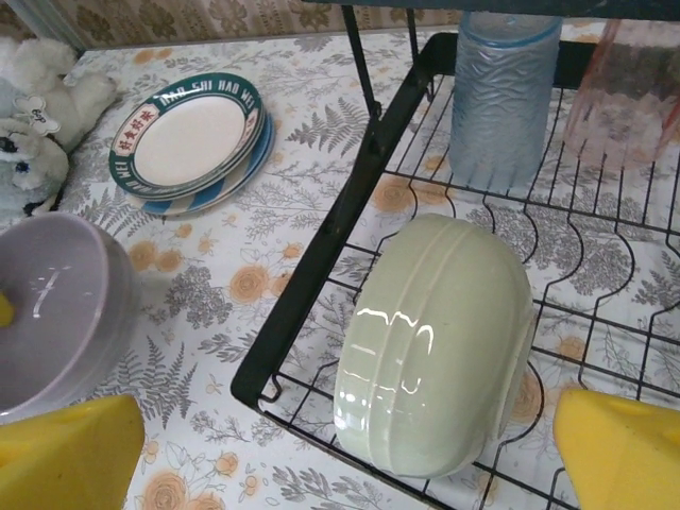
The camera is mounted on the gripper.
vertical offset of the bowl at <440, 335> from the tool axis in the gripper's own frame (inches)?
1.5 inches down
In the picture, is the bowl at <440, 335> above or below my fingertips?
above
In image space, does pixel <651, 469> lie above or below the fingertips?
below
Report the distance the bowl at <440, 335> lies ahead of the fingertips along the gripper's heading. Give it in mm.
82 millimeters
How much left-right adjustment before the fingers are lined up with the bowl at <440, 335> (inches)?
1.7 inches right
